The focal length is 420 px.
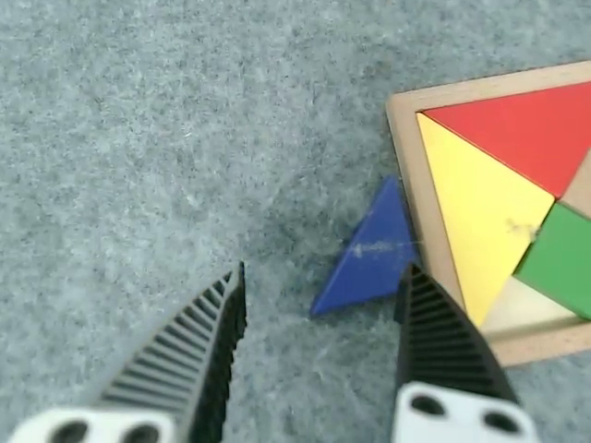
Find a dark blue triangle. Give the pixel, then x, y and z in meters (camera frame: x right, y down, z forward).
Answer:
(369, 252), at (0.031, 0.012, 0.171)

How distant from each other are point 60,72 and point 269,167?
0.108 meters

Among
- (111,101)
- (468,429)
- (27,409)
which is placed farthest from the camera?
(111,101)

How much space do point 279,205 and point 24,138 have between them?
119mm

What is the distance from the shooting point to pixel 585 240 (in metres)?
0.174

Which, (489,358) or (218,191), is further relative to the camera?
(218,191)

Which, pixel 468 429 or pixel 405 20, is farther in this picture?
pixel 405 20

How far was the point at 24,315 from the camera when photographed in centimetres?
17.6

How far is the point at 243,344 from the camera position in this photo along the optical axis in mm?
174

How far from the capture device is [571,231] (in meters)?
0.174

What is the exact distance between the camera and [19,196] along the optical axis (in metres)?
0.183

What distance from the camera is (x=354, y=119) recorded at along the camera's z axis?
192mm

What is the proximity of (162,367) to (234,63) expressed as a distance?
0.153 m

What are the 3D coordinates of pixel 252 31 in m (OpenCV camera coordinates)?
(-0.020, -0.092, 0.200)

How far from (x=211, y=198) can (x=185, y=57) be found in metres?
0.070

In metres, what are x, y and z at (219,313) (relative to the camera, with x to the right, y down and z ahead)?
(-0.019, 0.022, 0.103)

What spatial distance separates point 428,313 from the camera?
0.341ft

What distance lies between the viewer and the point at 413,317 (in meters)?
0.103
